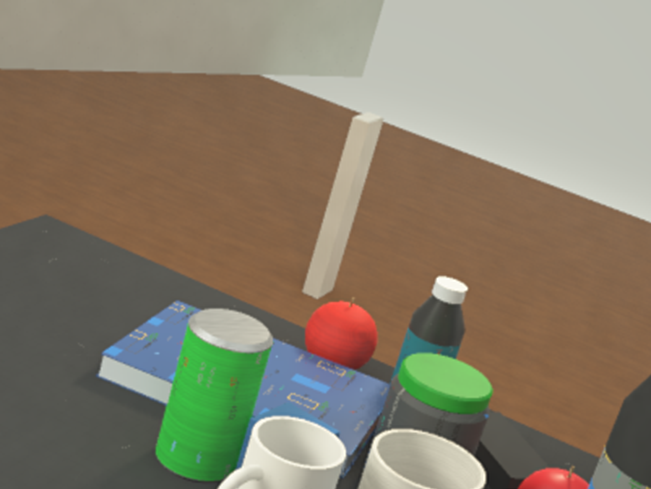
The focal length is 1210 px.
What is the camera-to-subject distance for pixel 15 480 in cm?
87.3

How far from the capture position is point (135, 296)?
4.015ft

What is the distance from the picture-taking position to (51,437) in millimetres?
937

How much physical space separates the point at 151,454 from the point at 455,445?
0.239 metres

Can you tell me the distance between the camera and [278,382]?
3.543 feet

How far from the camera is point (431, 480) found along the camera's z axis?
0.930 metres

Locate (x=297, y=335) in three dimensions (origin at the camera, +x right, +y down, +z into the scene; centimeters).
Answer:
(-2.8, 9.4, 124.3)

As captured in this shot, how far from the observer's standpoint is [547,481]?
96.3 cm

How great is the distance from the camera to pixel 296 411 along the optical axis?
0.954 meters

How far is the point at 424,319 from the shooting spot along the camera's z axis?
3.665 feet

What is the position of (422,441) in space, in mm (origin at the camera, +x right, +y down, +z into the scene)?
(74, 150, 922)

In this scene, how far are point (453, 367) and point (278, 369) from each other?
184 mm
